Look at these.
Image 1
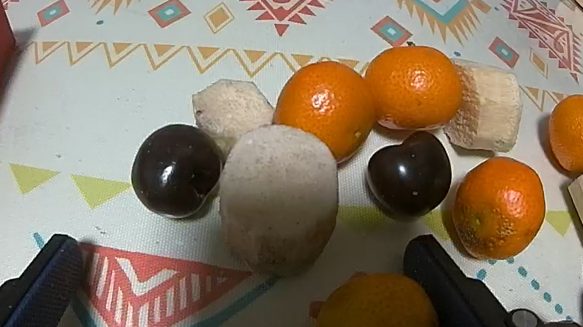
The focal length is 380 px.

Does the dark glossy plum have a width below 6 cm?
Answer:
yes
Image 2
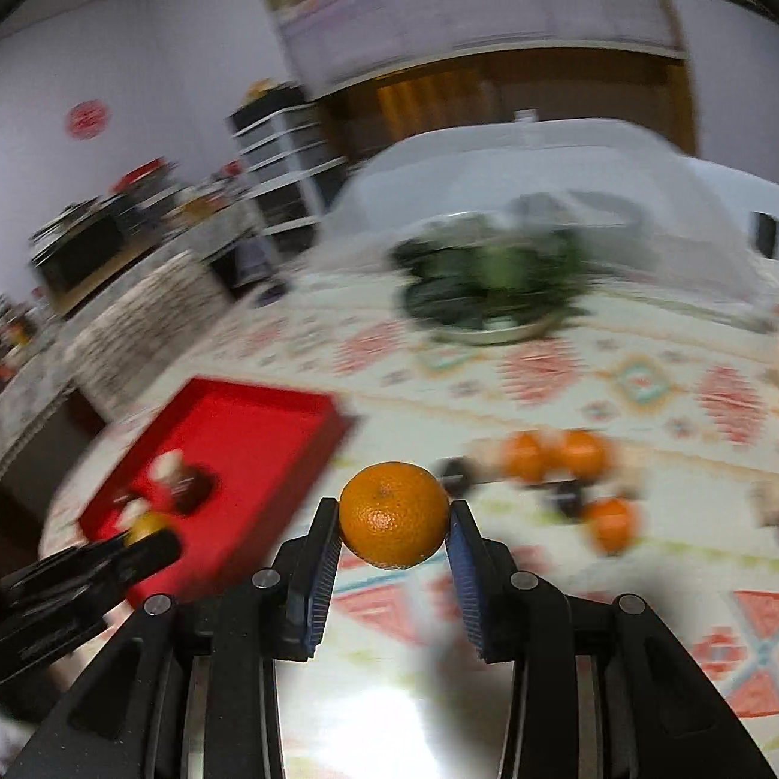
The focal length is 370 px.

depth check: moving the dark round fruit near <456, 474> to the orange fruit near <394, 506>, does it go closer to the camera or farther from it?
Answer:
closer
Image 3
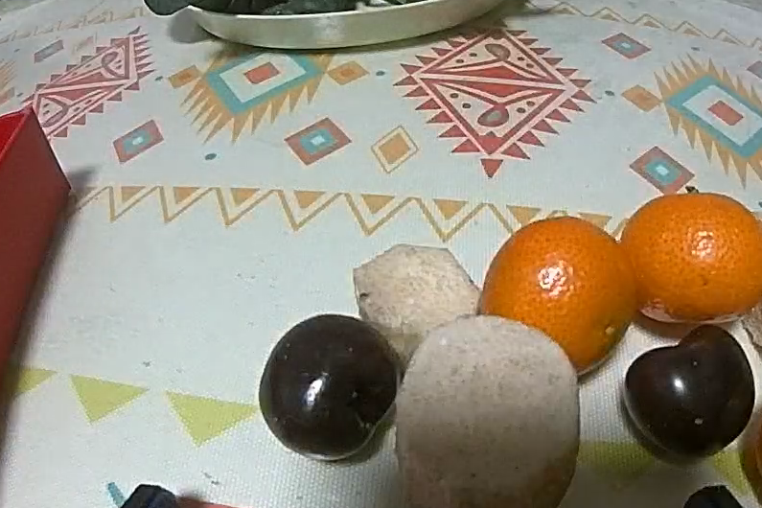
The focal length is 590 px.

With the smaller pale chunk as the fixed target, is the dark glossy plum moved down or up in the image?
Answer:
up
